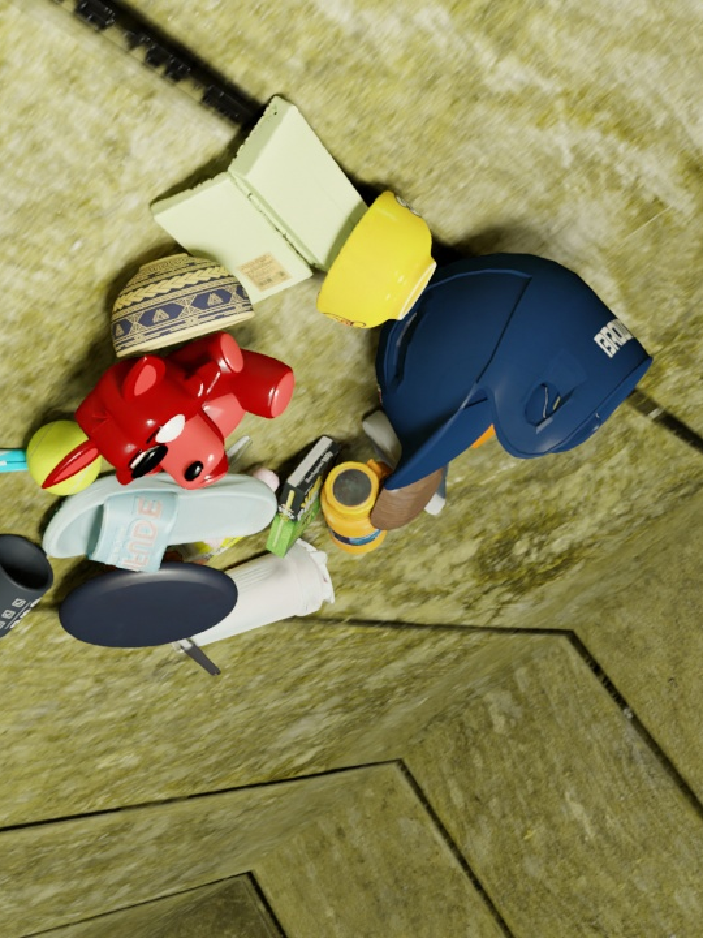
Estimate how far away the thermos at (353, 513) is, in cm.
141.5
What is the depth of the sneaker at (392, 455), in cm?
142.2
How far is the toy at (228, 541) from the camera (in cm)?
132.6
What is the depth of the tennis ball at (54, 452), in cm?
104.2
